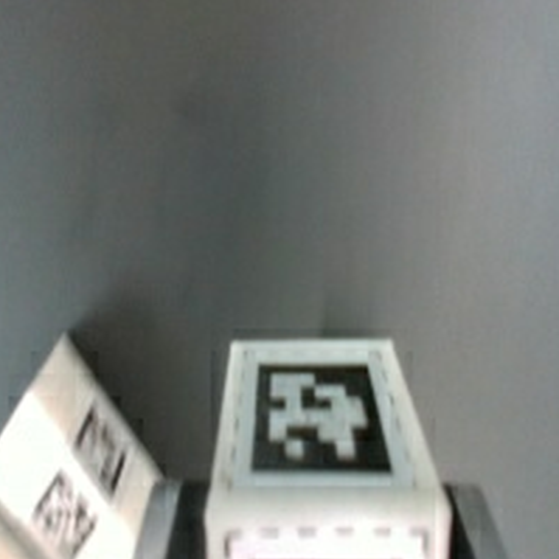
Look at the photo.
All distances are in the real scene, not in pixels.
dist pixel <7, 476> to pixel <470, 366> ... 198 millimeters.
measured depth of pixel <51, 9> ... 172 millimeters.
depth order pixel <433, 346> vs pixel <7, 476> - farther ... Pixel <433, 346>.
